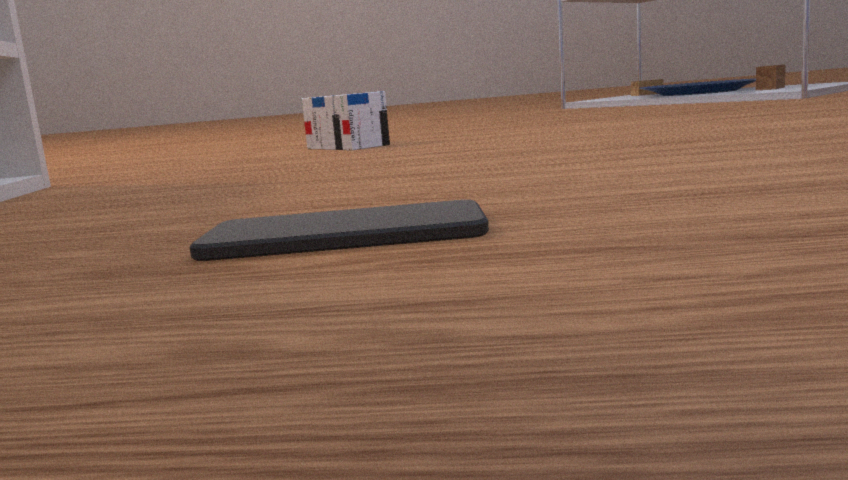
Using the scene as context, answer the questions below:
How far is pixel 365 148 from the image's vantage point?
0.936 meters

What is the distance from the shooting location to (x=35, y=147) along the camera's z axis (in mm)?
754

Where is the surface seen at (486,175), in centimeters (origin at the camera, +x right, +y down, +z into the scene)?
(5.0, -5.1, 55.7)

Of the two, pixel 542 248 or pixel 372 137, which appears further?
pixel 372 137

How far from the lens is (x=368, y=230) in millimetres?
332

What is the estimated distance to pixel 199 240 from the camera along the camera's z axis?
1.121 feet

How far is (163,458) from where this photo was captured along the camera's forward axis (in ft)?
0.483

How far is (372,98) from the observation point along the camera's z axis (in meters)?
0.933

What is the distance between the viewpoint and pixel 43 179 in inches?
30.01

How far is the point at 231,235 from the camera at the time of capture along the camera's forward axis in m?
0.348

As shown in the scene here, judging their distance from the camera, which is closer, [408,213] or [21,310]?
[21,310]

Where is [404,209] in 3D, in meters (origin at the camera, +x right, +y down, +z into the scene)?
(-0.011, -0.017, 0.380)

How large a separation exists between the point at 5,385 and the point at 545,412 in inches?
5.91

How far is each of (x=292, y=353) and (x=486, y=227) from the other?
0.155m

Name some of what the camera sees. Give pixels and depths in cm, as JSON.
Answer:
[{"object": "phone", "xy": [341, 230], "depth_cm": 33.6}]

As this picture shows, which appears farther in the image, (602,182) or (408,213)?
(602,182)

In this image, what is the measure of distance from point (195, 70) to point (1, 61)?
3205 millimetres

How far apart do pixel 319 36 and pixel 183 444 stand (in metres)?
3.721
